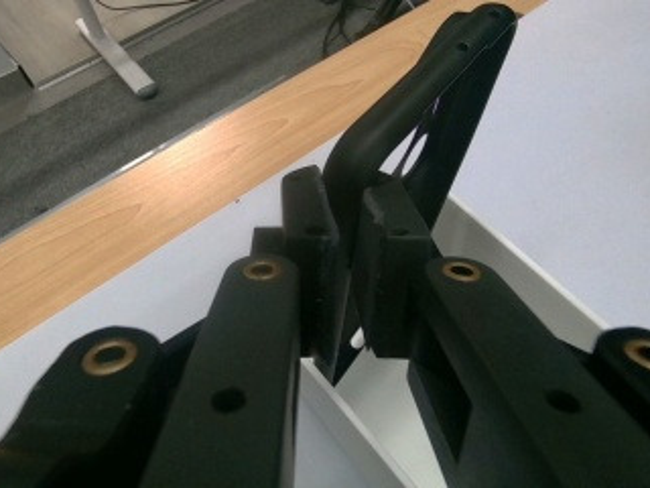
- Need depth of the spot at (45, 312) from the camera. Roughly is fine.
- roughly 29 cm
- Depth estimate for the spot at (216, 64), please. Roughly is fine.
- roughly 148 cm
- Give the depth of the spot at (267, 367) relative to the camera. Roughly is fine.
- roughly 6 cm
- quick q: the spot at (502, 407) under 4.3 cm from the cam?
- no
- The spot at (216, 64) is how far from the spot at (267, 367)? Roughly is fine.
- roughly 159 cm
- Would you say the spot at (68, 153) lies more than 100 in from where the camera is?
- no
